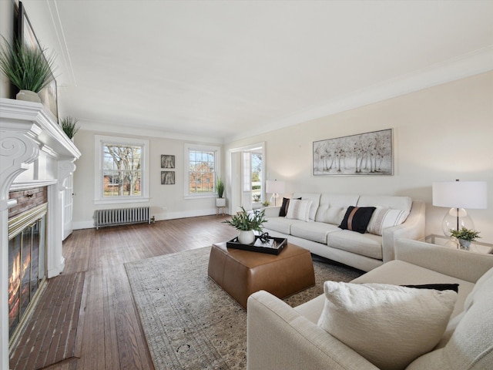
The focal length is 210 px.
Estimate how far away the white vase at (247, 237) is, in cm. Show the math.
Endpoints: (237, 237), (255, 237)
Real size ≈ 19.5 cm
Apparent size = 255 − 237 = 18 px
Distance = focal length × real size ÷ apparent size = 210 × 19.5 ÷ 18 = 227.5 cm
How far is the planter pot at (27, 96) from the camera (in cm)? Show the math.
Endpoints: (16, 95), (41, 99)
Real size ≈ 15.7 cm
Apparent size = √((41 − 16)² + (99 − 95)²) = 25 px
Distance = focal length × real size ÷ apparent size = 210 × 15.7 ÷ 25 = 131.9 cm
